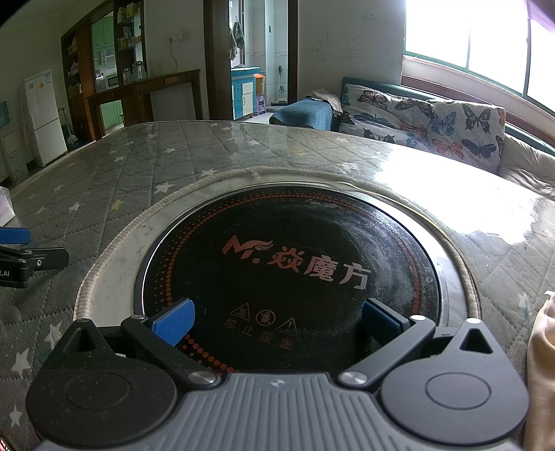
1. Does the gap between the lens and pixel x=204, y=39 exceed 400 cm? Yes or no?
No.
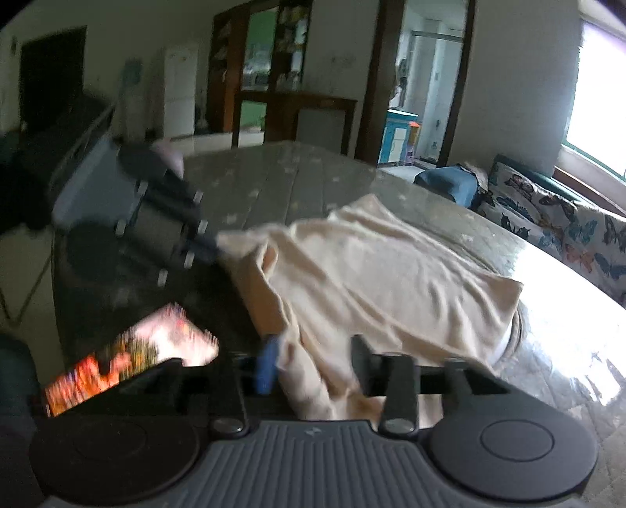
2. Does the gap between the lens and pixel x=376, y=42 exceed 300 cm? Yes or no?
No.
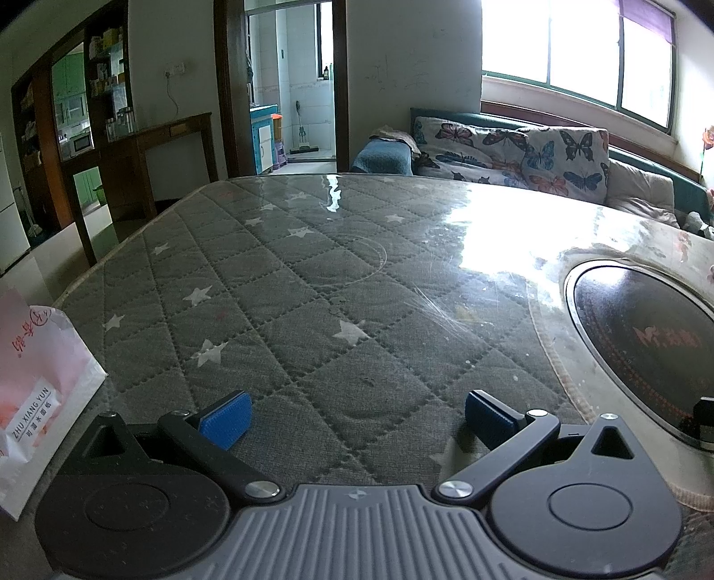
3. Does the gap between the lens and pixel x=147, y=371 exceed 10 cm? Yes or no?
Yes.
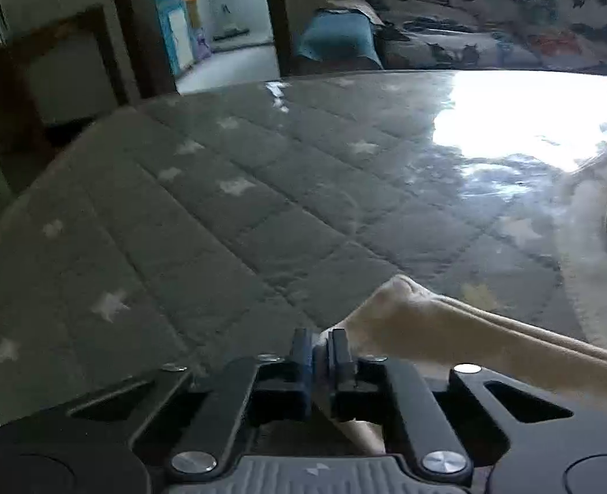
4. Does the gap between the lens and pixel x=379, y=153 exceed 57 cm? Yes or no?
No.
